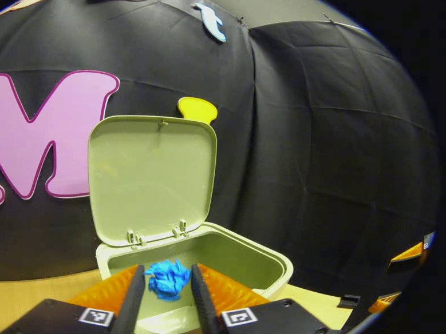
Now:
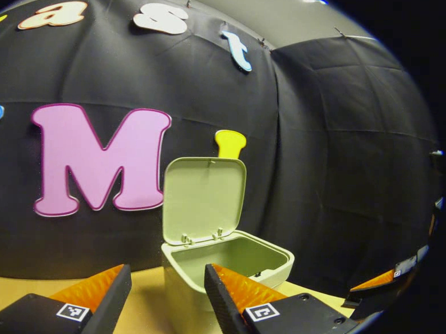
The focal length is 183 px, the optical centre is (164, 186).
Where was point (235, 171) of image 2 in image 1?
[200, 139]
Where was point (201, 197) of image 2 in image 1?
[149, 175]
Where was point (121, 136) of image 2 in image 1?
[51, 104]
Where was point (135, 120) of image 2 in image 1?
[71, 83]
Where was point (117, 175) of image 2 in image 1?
[47, 153]
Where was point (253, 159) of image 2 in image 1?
[225, 133]
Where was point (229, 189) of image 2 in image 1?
[194, 163]
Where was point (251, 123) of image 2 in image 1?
[223, 93]
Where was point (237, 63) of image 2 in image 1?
[210, 32]
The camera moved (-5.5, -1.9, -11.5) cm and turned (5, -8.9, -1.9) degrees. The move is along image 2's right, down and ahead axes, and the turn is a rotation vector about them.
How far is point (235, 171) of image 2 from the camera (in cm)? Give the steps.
Same point in image 1: (200, 139)
Lens distortion: too large to triangulate
Depth ≈ 36.8 cm
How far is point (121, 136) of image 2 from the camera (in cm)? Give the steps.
Same point in image 1: (51, 104)
Lens distortion: too large to triangulate
Depth ≈ 42.6 cm
